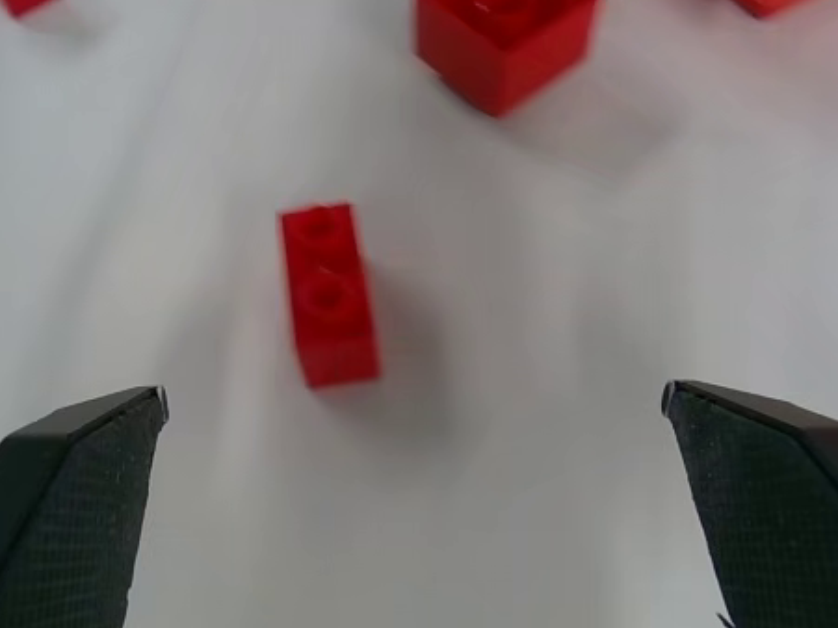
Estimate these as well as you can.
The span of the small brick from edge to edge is 1.6 centimetres.
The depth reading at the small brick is 15.1 centimetres.
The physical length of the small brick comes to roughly 3.9 centimetres.
